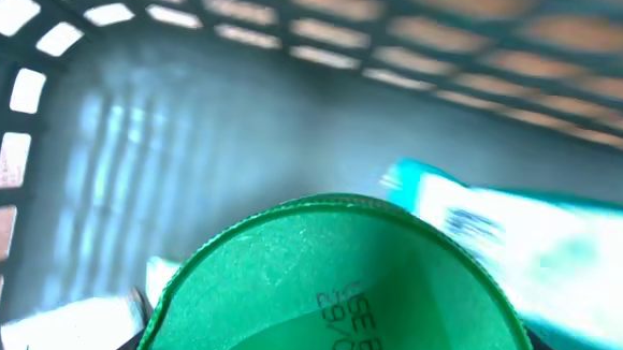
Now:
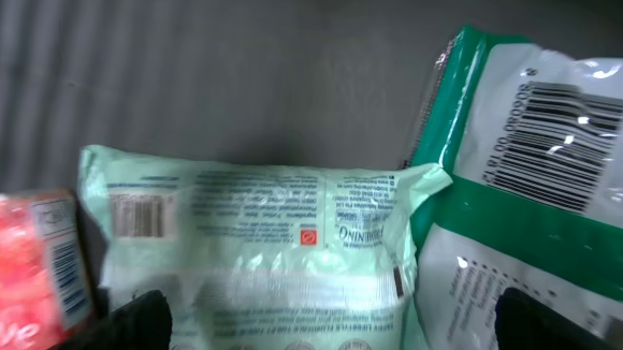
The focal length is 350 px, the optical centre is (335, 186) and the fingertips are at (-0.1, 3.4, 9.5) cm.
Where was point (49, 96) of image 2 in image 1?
[124, 224]
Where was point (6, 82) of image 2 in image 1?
[98, 218]
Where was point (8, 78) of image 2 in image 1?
[98, 216]
